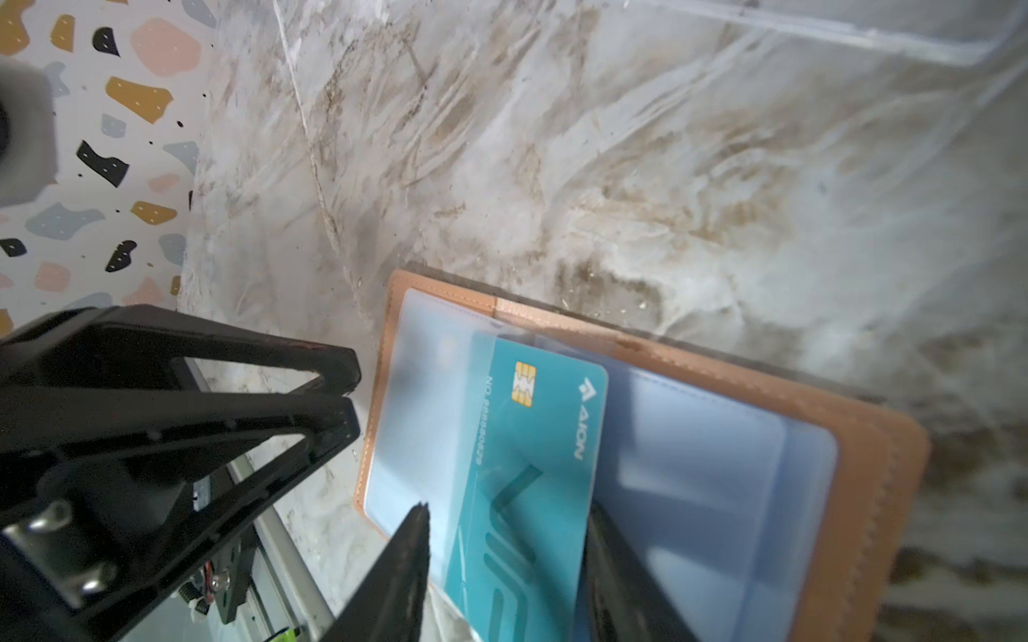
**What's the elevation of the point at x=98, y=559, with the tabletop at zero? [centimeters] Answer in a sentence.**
Measured up from the tabletop, the point at x=98, y=559 is at 8.7 centimetres.

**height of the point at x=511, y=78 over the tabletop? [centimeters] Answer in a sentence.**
Measured up from the tabletop, the point at x=511, y=78 is at 0.0 centimetres.

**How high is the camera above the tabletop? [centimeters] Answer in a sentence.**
The lens's height over the tabletop is 9.9 centimetres.

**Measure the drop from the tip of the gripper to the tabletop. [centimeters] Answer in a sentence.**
The tool tip's height over the tabletop is 2.2 centimetres.

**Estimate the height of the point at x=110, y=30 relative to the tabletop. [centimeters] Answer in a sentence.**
Relative to the tabletop, the height of the point at x=110, y=30 is 7.2 centimetres.

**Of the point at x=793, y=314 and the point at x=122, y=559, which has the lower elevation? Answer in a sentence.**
The one that's lower is the point at x=793, y=314.

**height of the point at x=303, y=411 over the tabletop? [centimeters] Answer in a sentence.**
The point at x=303, y=411 is 5.0 centimetres above the tabletop.

